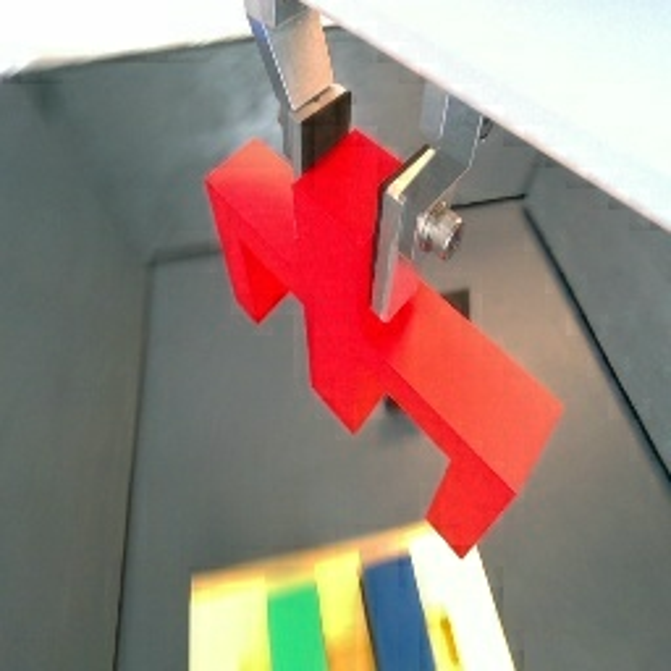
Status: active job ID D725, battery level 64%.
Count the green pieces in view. One
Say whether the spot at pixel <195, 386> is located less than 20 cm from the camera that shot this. nope
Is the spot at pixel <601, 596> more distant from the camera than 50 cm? nope
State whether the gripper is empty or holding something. Holding something
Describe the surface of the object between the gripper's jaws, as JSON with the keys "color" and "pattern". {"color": "red", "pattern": "plain"}
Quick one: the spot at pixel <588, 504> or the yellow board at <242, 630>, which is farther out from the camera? Probably the spot at pixel <588, 504>.
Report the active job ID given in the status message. The active job ID is D725.
